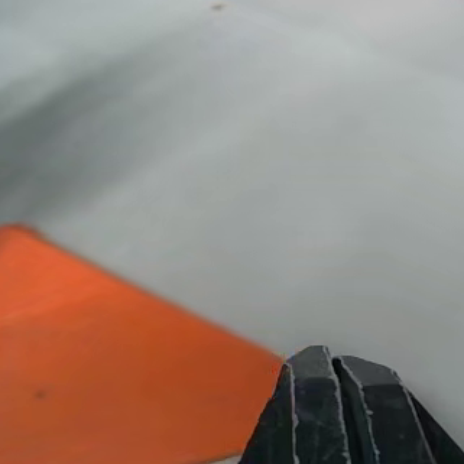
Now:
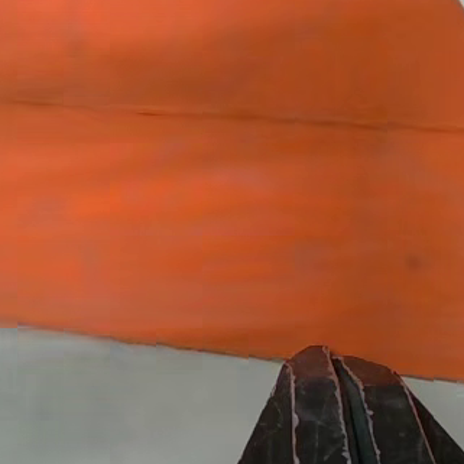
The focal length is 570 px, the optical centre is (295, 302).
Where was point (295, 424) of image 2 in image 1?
on the gripper
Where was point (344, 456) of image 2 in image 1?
on the gripper
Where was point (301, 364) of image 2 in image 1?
on the gripper
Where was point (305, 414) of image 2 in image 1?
on the gripper
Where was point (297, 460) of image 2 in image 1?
on the gripper
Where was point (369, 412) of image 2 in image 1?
on the gripper
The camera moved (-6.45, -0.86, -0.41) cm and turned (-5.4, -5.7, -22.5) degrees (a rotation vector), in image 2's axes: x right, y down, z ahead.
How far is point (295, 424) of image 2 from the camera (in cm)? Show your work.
Same point in image 1: it moves with the camera, so can't triangulate
Depth by eye ≈ 6.9 cm
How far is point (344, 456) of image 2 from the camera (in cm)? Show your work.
Same point in image 1: it moves with the camera, so can't triangulate
Depth by eye ≈ 6.5 cm
